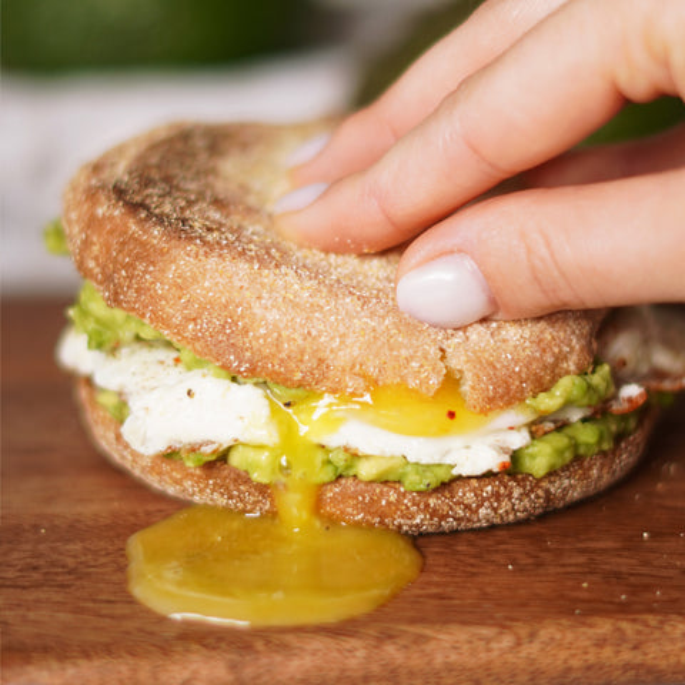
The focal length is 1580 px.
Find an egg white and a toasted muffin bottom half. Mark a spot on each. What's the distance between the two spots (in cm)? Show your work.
Egg white: pixel (250, 418), depth ≈ 25.2 cm
Toasted muffin bottom half: pixel (377, 498), depth ≈ 25.5 cm
Gap across the image ≈ 2.4 cm
Depth gap = 25.5 − 25.2 = 0.3 cm
Distance = √(gap across the image² + depth gap²) = √(2.4² + 0.3²) = 2.4 cm
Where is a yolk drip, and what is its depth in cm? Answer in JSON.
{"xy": [270, 558], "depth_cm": 24.9}
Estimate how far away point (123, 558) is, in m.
0.25
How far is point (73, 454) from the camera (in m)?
0.30
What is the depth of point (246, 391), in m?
0.25
